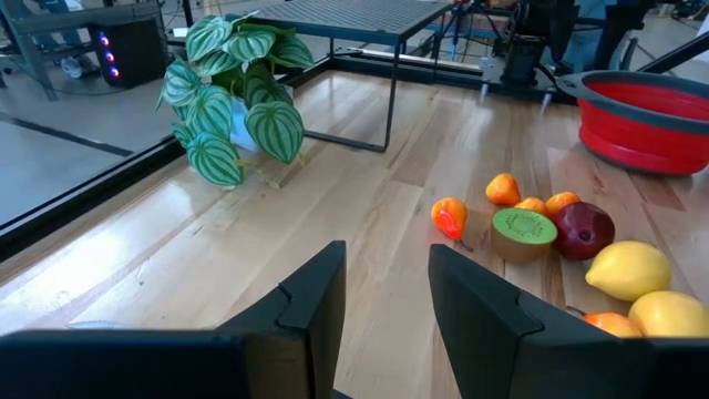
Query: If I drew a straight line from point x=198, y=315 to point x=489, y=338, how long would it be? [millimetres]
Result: 225 mm
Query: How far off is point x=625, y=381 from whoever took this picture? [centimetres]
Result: 3.9 cm
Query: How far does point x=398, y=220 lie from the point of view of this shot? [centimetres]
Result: 34.0 cm
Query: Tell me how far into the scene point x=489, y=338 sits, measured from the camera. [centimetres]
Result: 6.9 cm
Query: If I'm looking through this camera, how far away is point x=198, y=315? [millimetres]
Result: 243 mm
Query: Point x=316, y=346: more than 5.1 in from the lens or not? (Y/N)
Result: N
